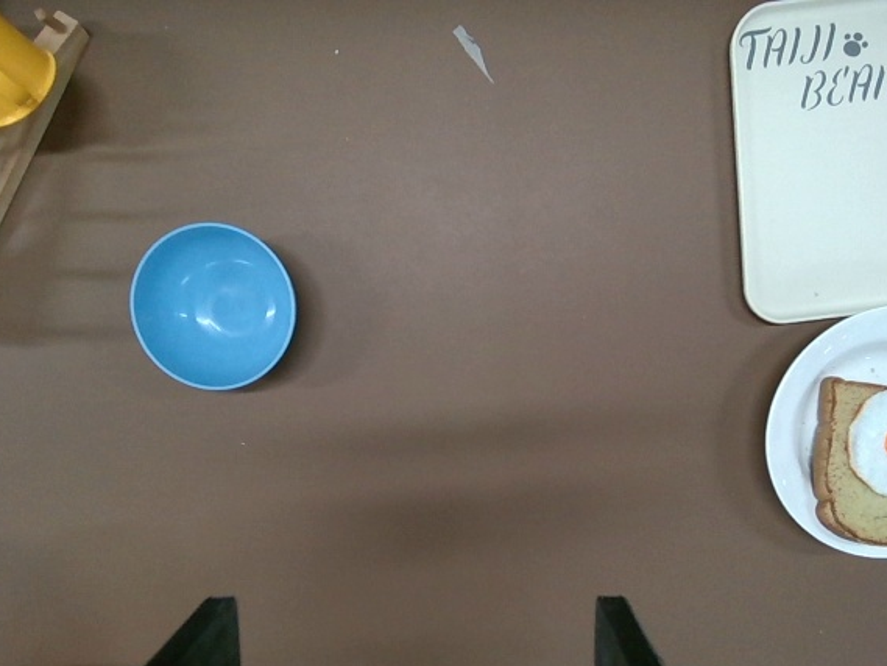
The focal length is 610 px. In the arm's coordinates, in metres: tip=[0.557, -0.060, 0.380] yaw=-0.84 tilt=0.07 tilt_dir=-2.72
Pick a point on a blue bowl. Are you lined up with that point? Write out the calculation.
Blue bowl: pixel (211, 292)
Where the gripper would land: (455, 383)
Gap right in the picture ≈ -0.209 m
Gap up in the picture ≈ 0.084 m
Picture right, in the arm's axes = (cos(yaw), sin(yaw)) = (cos(-0.84), sin(-0.84)) = (0.667, -0.745)
Picture up, in the arm's axes = (-sin(yaw), cos(yaw)) = (0.745, 0.667)
Move = gap right × picture right + gap up × picture up = -0.209 × (0.667, -0.745) + 0.084 × (0.745, 0.667) = (-0.077, 0.212) m
Goal = tip + move = (0.557, -0.060) + (-0.077, 0.212) = (0.480, 0.152) m
Length of the move = √((-0.077)² + 0.212²) = 0.226 m
Lined up (within 0.02 m)? 0.226 ≥ 0.02, so no
